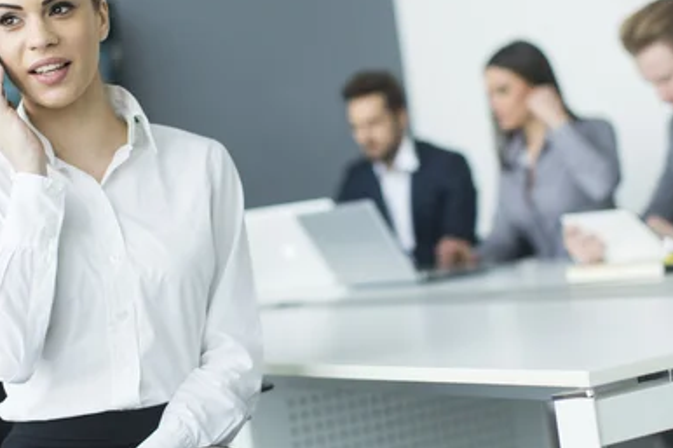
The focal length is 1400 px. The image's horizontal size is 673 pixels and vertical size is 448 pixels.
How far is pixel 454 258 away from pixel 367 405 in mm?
1773

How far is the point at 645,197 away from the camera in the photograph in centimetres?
555

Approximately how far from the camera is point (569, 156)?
5398 millimetres

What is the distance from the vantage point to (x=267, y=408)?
2.52 m

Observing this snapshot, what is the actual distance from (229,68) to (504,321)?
360 cm

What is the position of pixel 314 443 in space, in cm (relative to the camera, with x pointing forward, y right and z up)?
(261, -4, -41)

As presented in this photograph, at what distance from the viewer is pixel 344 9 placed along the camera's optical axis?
6.32 m

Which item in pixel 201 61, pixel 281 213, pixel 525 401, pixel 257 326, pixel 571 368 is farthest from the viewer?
pixel 201 61

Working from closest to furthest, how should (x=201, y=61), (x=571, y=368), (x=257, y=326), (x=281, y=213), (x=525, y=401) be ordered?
(x=571, y=368) → (x=257, y=326) → (x=525, y=401) → (x=281, y=213) → (x=201, y=61)

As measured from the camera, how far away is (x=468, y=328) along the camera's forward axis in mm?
2495

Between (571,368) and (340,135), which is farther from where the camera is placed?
(340,135)

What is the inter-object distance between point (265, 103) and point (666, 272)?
10.4 feet

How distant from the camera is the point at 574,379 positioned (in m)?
1.74

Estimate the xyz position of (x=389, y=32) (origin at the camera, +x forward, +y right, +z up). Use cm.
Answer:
(650, 25, 89)

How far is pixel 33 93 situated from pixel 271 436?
83 centimetres

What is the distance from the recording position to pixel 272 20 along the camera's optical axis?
20.0ft

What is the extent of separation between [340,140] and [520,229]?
3.43 feet

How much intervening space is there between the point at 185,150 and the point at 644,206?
147 inches

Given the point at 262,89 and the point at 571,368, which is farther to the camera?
the point at 262,89

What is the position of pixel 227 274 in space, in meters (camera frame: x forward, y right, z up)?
(2.06, -0.16, -0.07)

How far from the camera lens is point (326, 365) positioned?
88.5 inches

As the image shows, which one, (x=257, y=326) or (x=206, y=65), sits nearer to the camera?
(x=257, y=326)

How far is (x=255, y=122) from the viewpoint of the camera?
601cm
